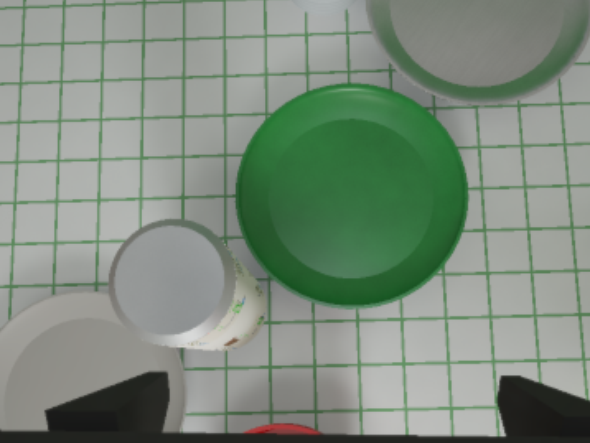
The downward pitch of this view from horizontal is 76 deg.
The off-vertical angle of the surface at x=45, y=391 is 90 deg.
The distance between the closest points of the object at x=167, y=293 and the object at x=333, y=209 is 0.3 inches.
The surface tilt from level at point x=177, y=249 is 0 deg.
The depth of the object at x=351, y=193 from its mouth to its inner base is 0.4 inches.
